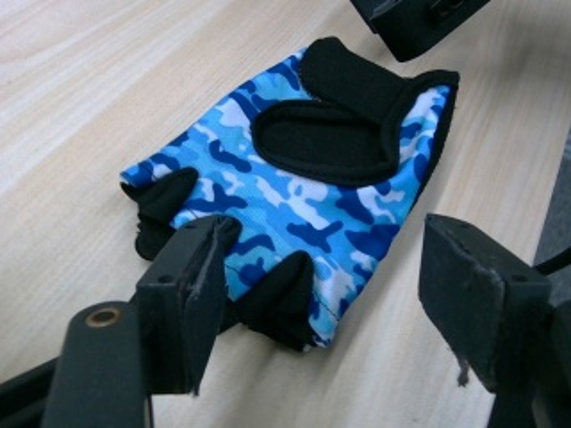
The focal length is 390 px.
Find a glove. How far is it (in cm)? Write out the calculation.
Position in the image: (307, 157)
Opposite edges: (207, 110), (398, 229)
Apparent size = √((398 - 207)² + (229 - 110)²) = 225 px
Actual size ≈ 8.1 cm
Distance = focal length × actual size / apparent size = 390 × 8.1 / 225 = 14.0 cm
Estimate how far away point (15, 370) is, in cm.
11.9
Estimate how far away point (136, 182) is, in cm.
13.3
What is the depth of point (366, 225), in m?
0.125
